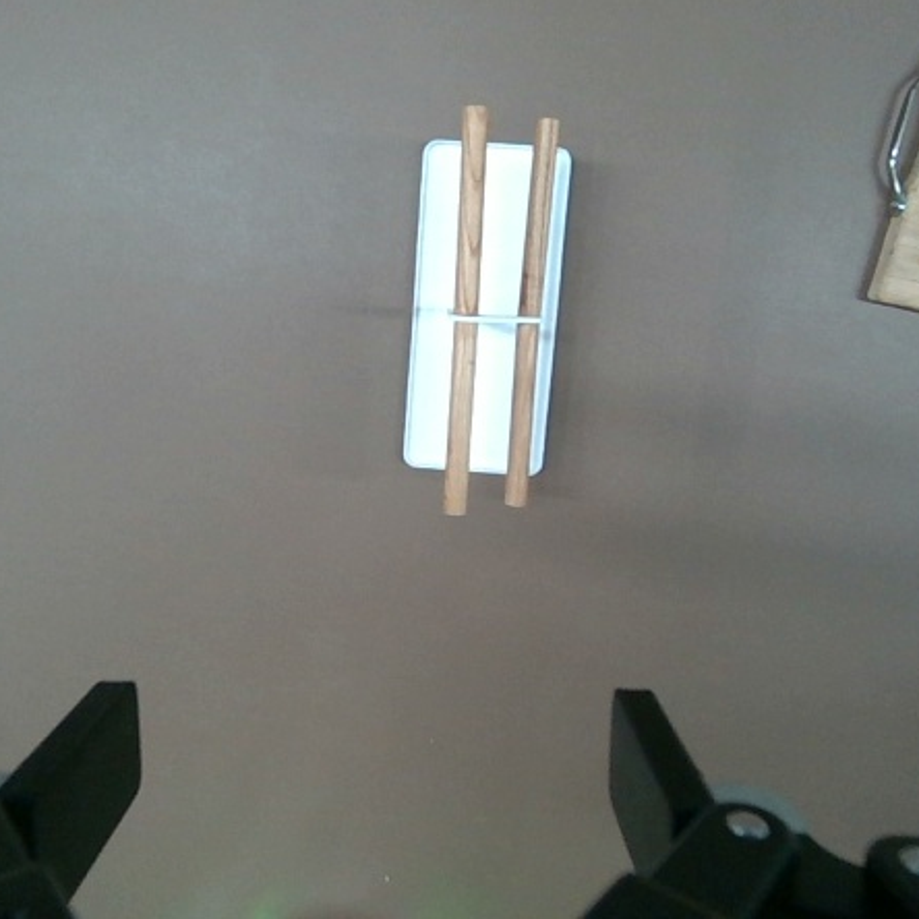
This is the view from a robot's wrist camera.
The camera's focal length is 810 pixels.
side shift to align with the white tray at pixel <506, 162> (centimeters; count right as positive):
6.2
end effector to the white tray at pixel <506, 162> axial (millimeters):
384
